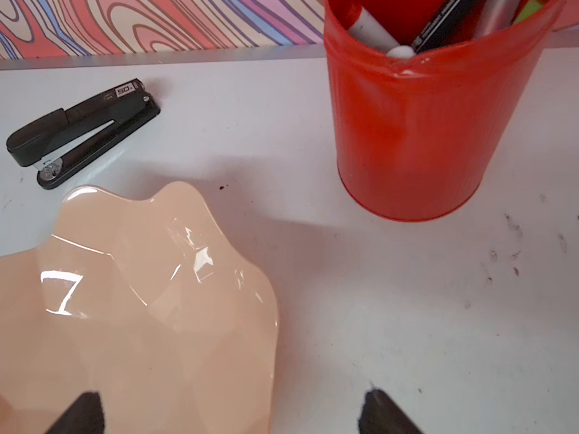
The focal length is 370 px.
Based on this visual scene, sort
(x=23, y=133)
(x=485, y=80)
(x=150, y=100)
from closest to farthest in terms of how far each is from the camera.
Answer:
(x=485, y=80), (x=23, y=133), (x=150, y=100)

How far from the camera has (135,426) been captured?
25.4 centimetres

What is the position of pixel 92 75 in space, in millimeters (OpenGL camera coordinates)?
(-254, 171, -433)

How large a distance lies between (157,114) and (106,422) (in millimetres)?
276

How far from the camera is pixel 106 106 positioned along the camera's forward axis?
34.4 centimetres

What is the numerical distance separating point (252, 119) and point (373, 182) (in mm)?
151

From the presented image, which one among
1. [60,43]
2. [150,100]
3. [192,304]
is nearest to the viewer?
[192,304]

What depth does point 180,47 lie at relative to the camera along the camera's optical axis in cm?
44.2

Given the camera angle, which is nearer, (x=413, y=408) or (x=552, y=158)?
(x=413, y=408)

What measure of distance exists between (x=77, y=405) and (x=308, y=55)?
1.231 feet

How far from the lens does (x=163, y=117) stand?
1.245ft

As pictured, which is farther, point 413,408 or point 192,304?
point 192,304

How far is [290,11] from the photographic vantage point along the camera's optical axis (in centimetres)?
38.1

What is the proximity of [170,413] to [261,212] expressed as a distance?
156mm

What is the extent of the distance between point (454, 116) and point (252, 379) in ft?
0.56

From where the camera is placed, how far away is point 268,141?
0.34 metres

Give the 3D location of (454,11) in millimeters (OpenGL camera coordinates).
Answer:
(92, 111, -223)

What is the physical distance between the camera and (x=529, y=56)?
0.574ft

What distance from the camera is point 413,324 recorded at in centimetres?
26.2

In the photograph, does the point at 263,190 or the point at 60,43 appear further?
the point at 60,43

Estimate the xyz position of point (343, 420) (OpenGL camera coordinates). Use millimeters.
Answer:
(31, -119, -244)

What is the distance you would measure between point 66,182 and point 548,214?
16.73 inches

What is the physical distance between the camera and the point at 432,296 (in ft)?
0.88
